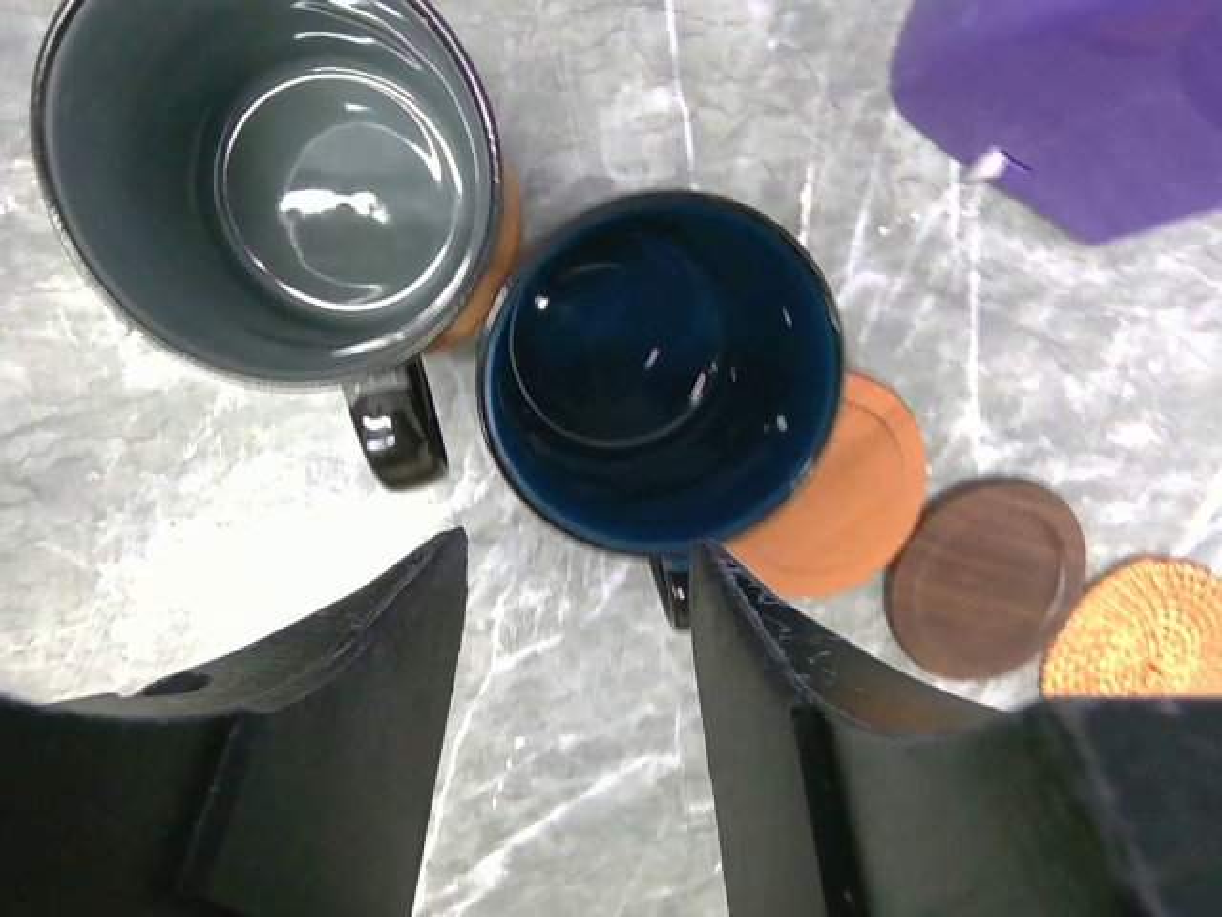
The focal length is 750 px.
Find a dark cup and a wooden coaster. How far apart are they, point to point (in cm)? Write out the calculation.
Dark cup: pixel (663, 348), depth: about 25.6 cm
Wooden coaster: pixel (854, 511), depth: about 29.0 cm
Difference across the image: about 9.6 cm
Depth difference = 29.0 - 25.6 = 3.4 cm
Distance = sqrt(difference across the image^2 + depth difference^2) = sqrt(9.6^2 + 3.4^2) = 10.2 cm
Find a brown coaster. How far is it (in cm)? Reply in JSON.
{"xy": [986, 577], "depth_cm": 30.7}
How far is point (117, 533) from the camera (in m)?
0.26
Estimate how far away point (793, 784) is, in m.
0.07
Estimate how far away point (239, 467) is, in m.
0.26
